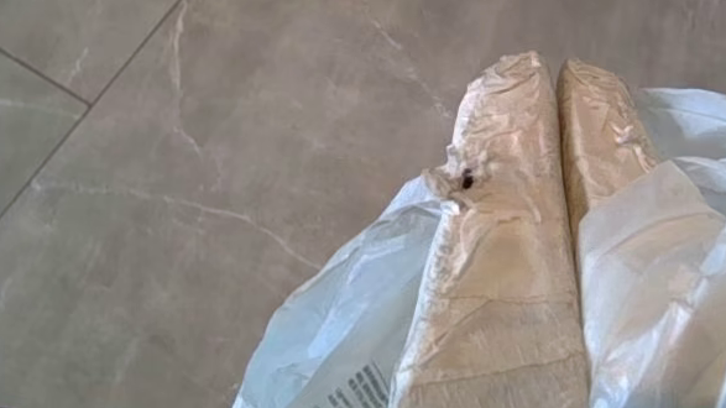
**Question:** At what distance from the camera does the spot at [26, 249] appear (millimetres)? Leave out the unit.
**Answer:** 789

**Question:** What distance separates the spot at [110, 195] from the camera (millimetres)? Leave out the unit.
**Answer:** 791

**Question:** For this image, determine the depth of the spot at [318, 42]. In millimetres, please. Leave out the unit.
**Answer:** 808

**Question:** I'd like the distance from the camera to the spot at [53, 306]. In millimetres, please. Leave out the unit.
**Answer:** 766

**Question:** Need depth of the spot at [16, 322] from the camera. In millimetres, please. Leave out the unit.
**Answer:** 766

**Question:** Give the depth of the spot at [36, 110] relative to the camera. In millimetres, please. Leave out the unit.
**Answer:** 836

